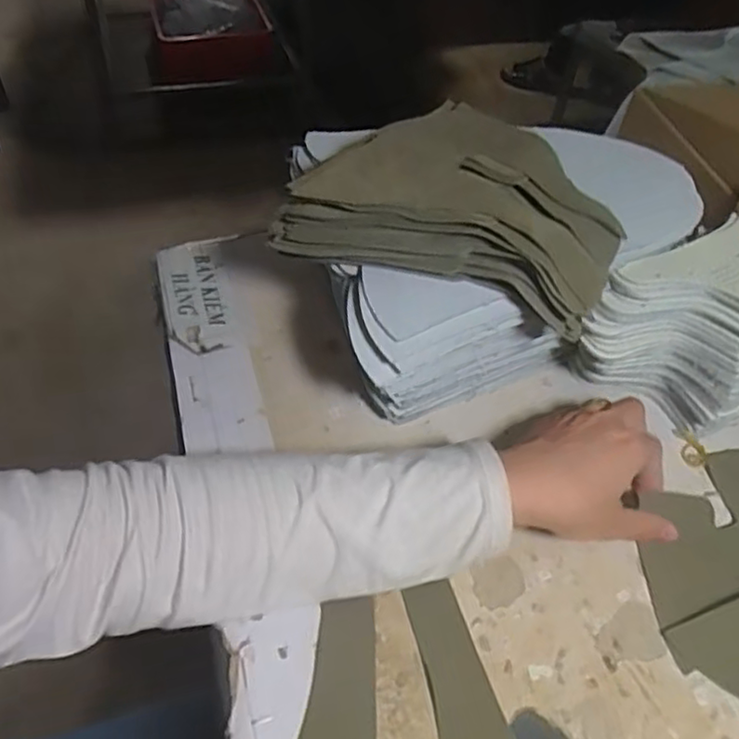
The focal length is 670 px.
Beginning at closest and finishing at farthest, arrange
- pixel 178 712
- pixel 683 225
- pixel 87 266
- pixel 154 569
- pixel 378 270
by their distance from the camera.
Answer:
pixel 154 569 < pixel 378 270 < pixel 683 225 < pixel 178 712 < pixel 87 266

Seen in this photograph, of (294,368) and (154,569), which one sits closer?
(154,569)

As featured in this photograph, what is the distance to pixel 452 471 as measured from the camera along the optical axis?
37.0cm

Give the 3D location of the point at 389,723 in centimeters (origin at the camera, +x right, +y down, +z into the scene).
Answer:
(0.9, 17.3, 35.7)

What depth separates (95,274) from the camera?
179.0cm

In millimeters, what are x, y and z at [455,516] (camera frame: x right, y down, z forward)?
(45, 76, 368)

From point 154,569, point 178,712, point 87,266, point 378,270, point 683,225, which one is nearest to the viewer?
point 154,569

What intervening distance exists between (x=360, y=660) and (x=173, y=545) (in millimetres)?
116

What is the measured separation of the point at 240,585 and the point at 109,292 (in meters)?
1.57

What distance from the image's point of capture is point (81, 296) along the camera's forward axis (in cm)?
175.5

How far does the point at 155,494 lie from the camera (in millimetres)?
356

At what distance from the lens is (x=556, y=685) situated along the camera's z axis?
37.5 cm

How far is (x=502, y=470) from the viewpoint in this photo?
37.2cm

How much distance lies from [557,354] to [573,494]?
5.53 inches

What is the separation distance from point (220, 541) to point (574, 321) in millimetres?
231

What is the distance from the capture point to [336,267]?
41.8 cm

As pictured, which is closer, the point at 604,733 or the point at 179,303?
the point at 604,733

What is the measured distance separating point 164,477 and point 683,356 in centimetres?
33.2

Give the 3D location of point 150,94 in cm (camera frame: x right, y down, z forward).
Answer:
(-80.2, -100.3, 230.7)

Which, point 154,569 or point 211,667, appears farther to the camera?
point 211,667

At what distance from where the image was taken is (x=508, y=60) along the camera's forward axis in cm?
244.1

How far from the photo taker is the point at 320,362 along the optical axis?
49.8cm

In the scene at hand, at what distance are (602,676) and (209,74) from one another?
8.577 ft
